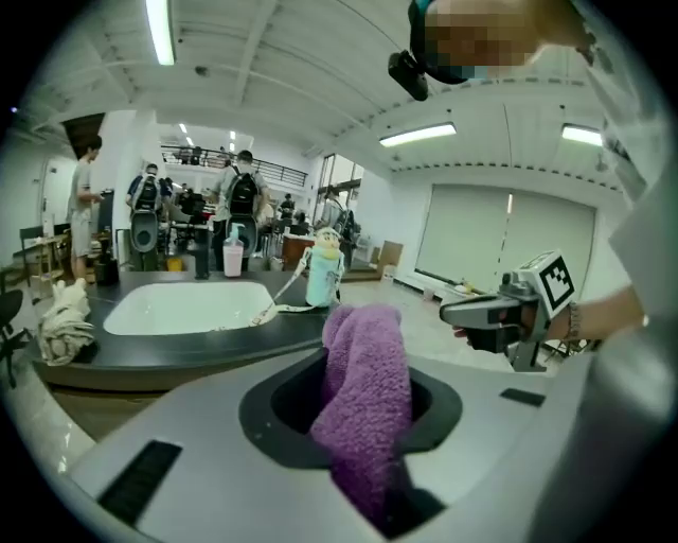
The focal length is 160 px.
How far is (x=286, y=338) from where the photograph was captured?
0.30 meters

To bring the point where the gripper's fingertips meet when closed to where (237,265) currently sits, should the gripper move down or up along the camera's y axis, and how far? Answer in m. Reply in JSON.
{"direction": "up", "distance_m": 0.068}

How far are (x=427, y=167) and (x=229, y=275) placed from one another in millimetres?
4237

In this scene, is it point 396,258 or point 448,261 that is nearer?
point 448,261

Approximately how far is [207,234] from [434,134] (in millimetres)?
2562

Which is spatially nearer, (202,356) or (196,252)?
(202,356)

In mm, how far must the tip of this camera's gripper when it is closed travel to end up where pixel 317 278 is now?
311

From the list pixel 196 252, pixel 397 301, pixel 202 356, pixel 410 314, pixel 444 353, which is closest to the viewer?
pixel 202 356

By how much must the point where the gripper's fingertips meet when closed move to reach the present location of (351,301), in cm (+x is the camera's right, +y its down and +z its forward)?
(12.9, 42.5, 225.0)

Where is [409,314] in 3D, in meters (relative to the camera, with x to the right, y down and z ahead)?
(1.008, 0.670, 2.248)

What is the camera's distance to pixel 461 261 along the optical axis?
2902 millimetres

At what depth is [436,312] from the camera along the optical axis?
2485mm

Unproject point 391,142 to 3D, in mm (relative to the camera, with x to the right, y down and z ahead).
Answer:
(763, -1966, 2037)

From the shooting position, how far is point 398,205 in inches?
151.74

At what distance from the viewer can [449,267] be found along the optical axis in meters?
3.10

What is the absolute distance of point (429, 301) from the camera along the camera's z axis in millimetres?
2934

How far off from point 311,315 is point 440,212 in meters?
3.88

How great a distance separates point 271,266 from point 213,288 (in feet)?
7.75

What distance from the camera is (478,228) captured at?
2596 mm

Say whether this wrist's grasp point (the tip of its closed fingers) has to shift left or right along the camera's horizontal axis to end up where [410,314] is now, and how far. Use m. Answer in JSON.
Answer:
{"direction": "right", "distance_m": 1.021}

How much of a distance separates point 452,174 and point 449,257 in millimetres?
1812

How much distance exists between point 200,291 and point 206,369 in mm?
302

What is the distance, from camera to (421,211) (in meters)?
3.43

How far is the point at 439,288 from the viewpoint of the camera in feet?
9.77

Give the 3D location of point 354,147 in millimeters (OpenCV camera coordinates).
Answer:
(263, -2608, 2941)

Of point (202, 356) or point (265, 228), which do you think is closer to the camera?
point (202, 356)

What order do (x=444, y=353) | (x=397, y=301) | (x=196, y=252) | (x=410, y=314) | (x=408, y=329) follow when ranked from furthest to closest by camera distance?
(x=397, y=301), (x=410, y=314), (x=408, y=329), (x=444, y=353), (x=196, y=252)
